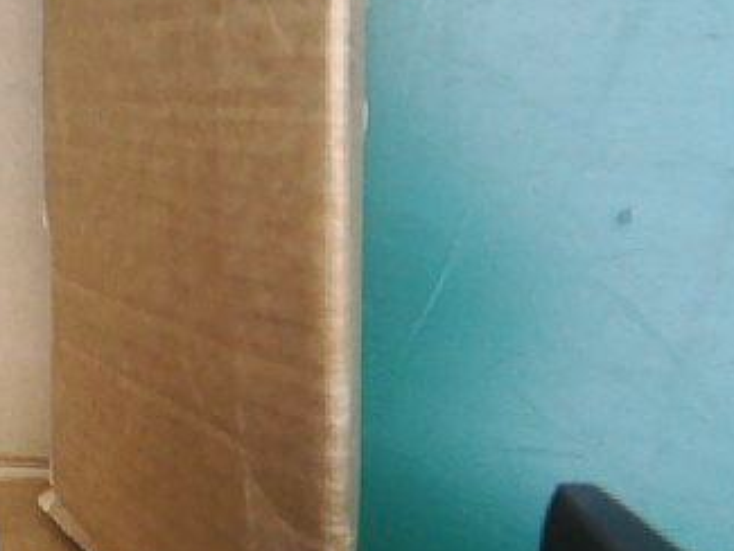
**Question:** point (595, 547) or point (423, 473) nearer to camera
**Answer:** point (595, 547)

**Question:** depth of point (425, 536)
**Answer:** approx. 0.249m

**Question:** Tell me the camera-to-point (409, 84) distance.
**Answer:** approx. 0.240m

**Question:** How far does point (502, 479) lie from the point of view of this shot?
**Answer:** approx. 0.248m

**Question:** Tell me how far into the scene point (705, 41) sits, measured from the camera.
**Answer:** approx. 0.238m

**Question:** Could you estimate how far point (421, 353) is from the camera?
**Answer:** approx. 0.245m

